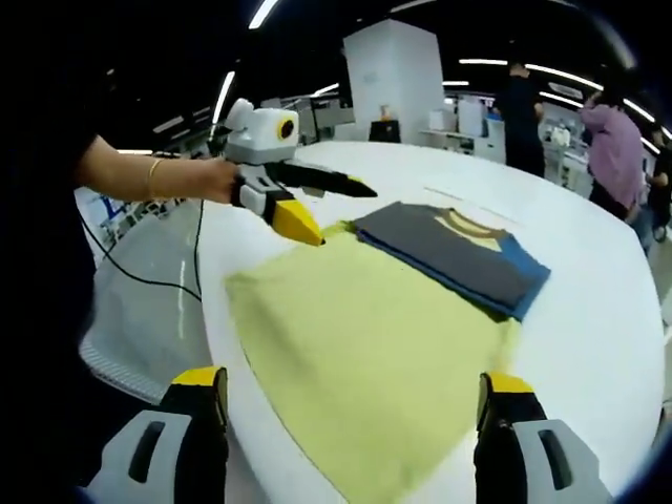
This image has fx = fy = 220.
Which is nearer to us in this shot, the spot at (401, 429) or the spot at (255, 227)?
spot at (401, 429)

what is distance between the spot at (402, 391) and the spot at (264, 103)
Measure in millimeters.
5742

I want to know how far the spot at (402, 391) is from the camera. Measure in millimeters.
173

